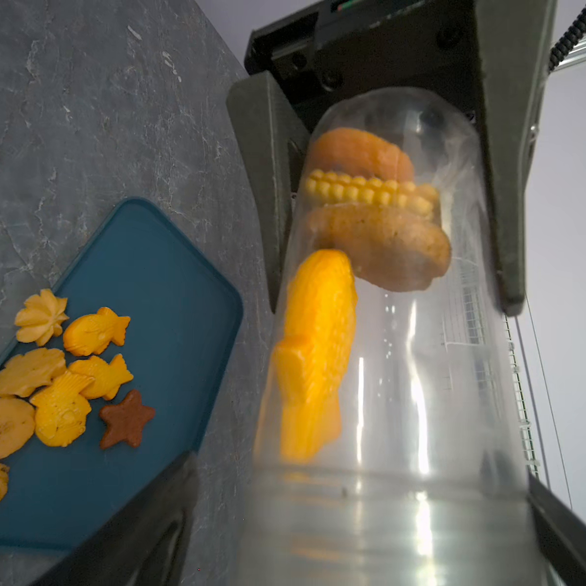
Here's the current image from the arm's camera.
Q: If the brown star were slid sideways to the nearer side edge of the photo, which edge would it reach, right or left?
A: left
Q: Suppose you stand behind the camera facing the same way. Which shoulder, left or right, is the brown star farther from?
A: right
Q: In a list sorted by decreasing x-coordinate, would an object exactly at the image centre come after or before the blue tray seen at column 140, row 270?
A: before
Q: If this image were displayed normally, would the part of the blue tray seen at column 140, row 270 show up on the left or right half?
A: left
